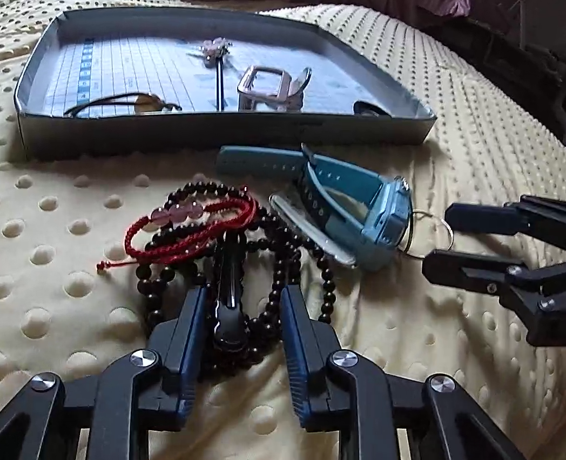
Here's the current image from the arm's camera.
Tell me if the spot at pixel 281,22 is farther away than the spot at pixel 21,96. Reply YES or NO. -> YES.
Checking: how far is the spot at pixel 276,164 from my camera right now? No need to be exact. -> It's about 18 centimetres away.
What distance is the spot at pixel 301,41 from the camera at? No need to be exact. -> That's 40 centimetres.
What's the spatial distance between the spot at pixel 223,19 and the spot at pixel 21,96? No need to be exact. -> I'd say 28 centimetres.
